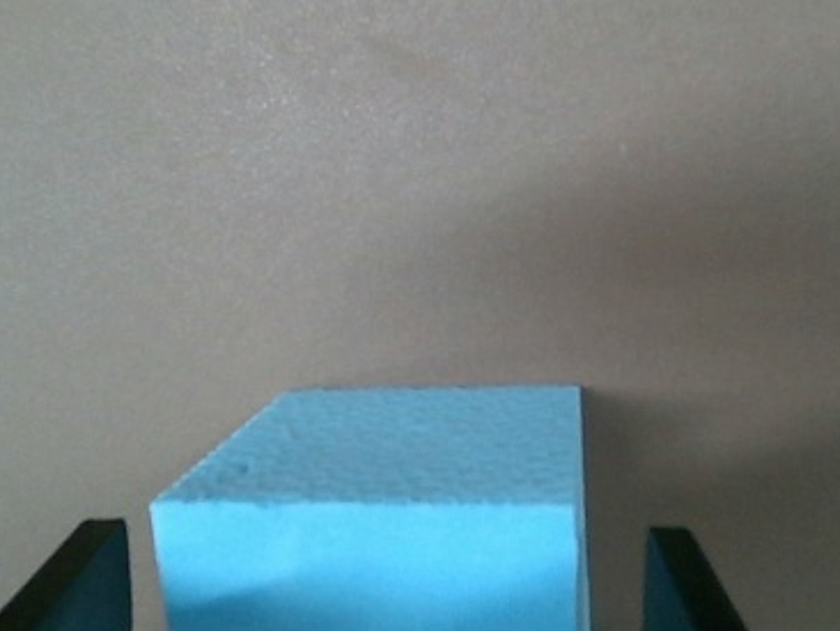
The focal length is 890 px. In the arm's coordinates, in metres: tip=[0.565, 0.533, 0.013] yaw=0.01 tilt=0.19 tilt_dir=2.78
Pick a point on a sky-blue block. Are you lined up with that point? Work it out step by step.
Sky-blue block: pixel (372, 551)
Spot straight below the gripper: (394, 544)
Gap right in the image ~ 0.007 m (measured in the arm's xy plane; from this camera angle, the point appears left of the landing spot)
Gap up in the image ~ 0.018 m
Image right, in the arm's axes = (cos(yaw), sin(yaw)) = (cos(0.01), sin(0.01)) = (1.000, 0.010)
Image up, in the arm's axes = (-sin(yaw), cos(yaw)) = (-0.010, 1.000)
Move = gap right * image right + gap up * image up = 0.007 * (1.000, 0.010) + 0.018 * (-0.010, 1.000) = (0.007, 0.018) m
Target = tip + move = (0.565, 0.533) + (0.007, 0.018) = (0.572, 0.551) m
Distance to move = sqrt(0.007**2 + 0.018**2) = 0.019 m
Lined up (within 0.02 m)? 0.019 < 0.02, so yes
